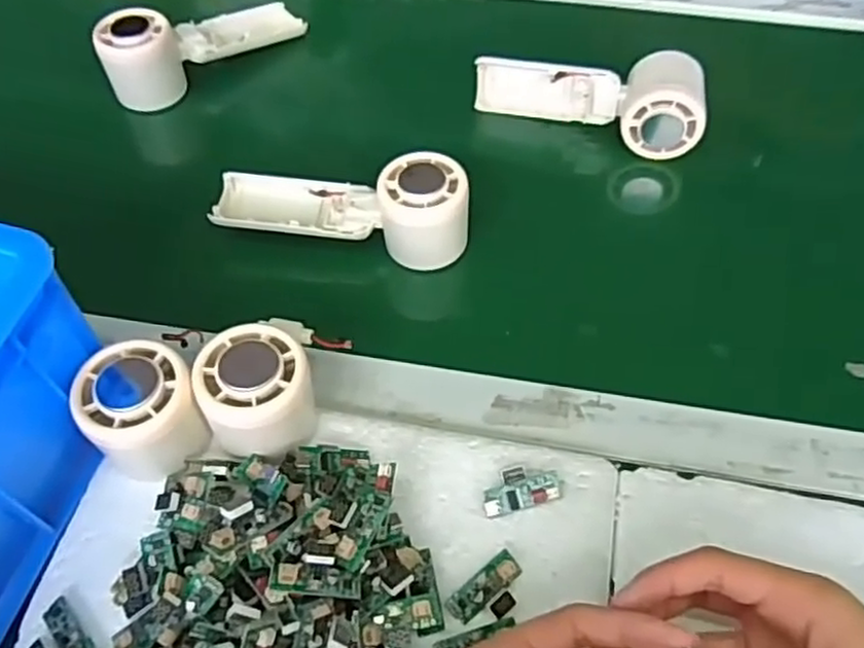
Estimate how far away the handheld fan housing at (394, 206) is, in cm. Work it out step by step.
Opposite edges: (223, 175), (468, 232)
Physical size ≈ 16.3 cm
Apparent size = √((468 − 223)² + (232 − 175)²) = 252 px
Focal length ≈ 730 px
Distance from the camera = focal length × physical size ÷ apparent size = 730 × 16.3 ÷ 252 = 47.2 cm
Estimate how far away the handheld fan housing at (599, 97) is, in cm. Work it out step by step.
Opposite edges: (475, 109), (706, 100)
Physical size ≈ 17.0 cm
Apparent size = √((706 − 475)² + (109 − 100)²) = 231 px
Distance from the camera = focal length × physical size ÷ apparent size = 730 × 17.0 ÷ 231 = 53.7 cm
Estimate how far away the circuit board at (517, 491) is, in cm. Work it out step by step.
Opposite edges: (482, 502), (560, 480)
Physical size ≈ 4.2 cm
Apparent size = √((560 − 482)² + (502 − 480)²) = 81 px
Distance from the camera = focal length × physical size ÷ apparent size = 730 × 4.2 ÷ 81 = 37.9 cm
